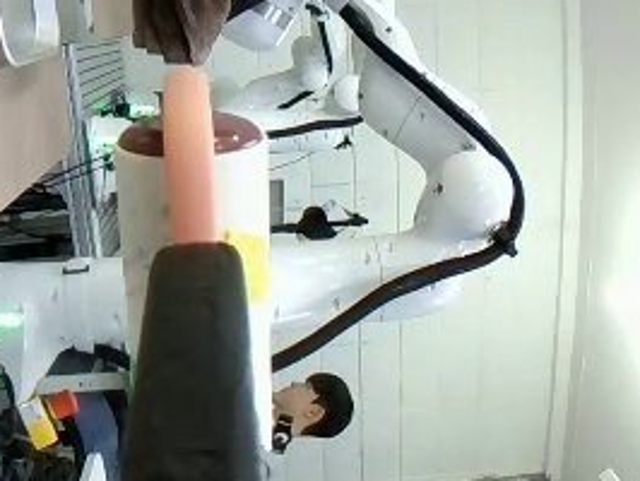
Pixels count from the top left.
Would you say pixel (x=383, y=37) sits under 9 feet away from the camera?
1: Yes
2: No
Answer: 1
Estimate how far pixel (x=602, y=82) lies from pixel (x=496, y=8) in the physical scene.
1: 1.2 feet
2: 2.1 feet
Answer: 2
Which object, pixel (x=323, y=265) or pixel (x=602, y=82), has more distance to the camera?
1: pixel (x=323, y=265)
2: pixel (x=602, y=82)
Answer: 2
